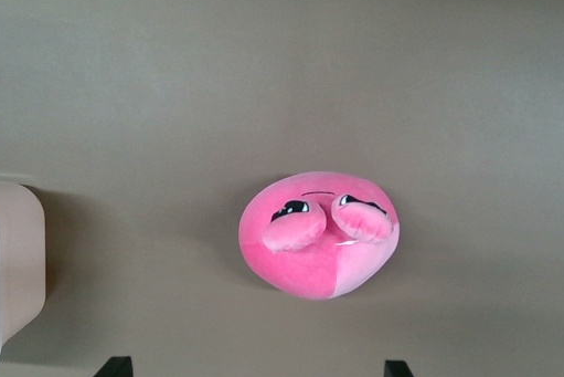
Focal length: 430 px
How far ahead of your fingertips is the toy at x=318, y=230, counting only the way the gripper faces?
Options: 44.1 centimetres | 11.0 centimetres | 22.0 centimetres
22.0 centimetres
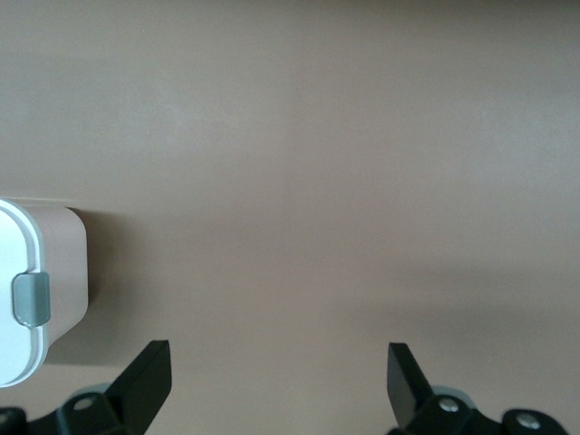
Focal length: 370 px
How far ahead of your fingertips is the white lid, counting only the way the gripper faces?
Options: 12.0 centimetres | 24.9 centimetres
24.9 centimetres
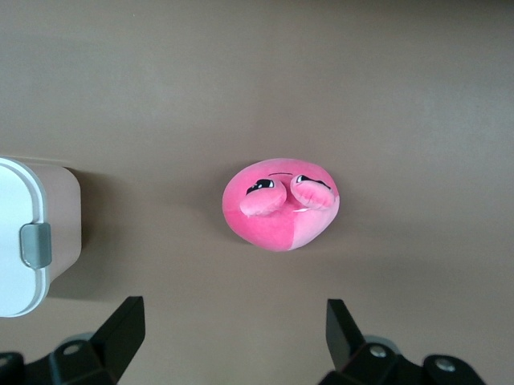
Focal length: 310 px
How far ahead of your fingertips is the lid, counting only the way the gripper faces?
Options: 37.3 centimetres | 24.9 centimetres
24.9 centimetres
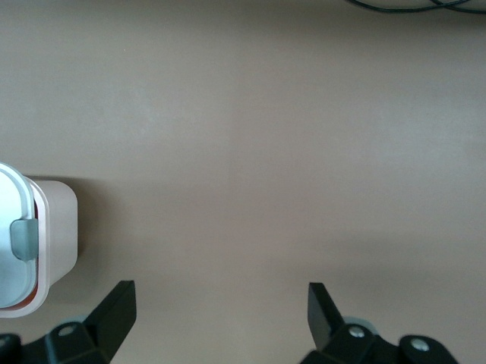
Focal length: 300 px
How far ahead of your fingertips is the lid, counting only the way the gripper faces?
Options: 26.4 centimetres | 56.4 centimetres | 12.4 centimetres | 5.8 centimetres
26.4 centimetres
